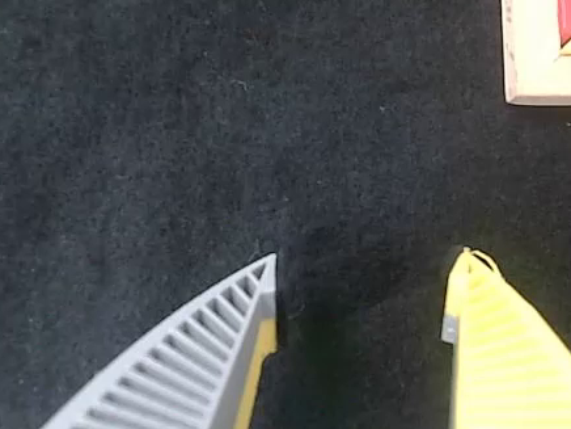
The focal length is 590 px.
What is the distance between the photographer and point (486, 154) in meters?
0.138

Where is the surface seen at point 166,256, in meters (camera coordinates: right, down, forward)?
(-0.027, 0.010, 0.140)

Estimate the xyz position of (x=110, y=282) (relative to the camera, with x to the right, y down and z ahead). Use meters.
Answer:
(-0.040, 0.015, 0.140)

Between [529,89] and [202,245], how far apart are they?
8.5 cm

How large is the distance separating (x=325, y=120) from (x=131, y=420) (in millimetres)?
80

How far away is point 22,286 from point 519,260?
114 mm

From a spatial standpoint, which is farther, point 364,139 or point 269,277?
point 364,139

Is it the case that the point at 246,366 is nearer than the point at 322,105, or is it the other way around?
the point at 246,366

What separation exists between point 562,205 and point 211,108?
8.6cm

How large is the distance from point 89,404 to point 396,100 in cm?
9.2

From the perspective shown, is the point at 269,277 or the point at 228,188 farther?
the point at 228,188

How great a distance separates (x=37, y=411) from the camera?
0.140 meters

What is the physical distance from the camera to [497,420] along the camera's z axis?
84mm

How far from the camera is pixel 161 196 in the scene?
0.140 metres

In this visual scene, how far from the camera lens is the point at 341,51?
5.52 inches

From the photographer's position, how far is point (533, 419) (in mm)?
84

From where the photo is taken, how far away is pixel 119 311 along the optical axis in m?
0.140

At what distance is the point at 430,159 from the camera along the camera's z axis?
0.455 feet

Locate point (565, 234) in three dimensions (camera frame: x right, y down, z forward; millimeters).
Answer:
(65, 5, 137)

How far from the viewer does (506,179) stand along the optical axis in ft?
0.453

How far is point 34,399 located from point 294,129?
0.277ft
